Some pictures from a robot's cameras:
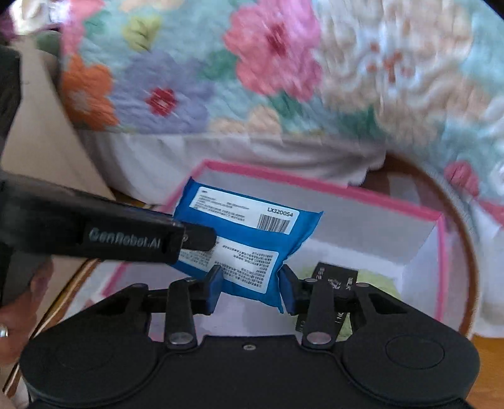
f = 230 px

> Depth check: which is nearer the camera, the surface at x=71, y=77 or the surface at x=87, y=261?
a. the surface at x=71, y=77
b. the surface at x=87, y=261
a. the surface at x=71, y=77
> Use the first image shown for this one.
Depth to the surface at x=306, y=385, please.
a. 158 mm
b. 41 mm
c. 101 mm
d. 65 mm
b. 41 mm
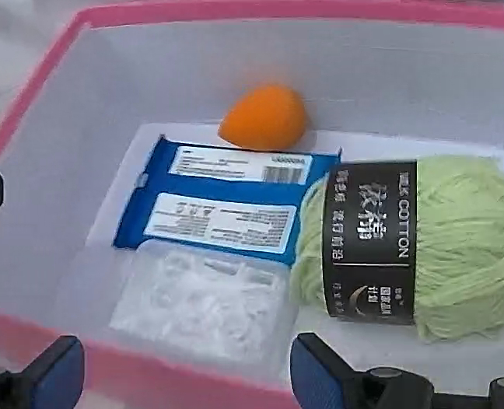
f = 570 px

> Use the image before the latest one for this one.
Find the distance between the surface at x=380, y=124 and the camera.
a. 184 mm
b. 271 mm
a. 184 mm
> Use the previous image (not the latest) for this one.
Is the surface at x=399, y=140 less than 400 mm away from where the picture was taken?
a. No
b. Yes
b. Yes
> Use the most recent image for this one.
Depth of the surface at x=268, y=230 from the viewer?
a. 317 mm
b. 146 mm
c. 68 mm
a. 317 mm
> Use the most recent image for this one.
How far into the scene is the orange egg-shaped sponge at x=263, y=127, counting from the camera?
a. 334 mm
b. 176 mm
a. 334 mm
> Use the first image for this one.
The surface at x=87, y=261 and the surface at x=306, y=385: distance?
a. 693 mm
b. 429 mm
b. 429 mm
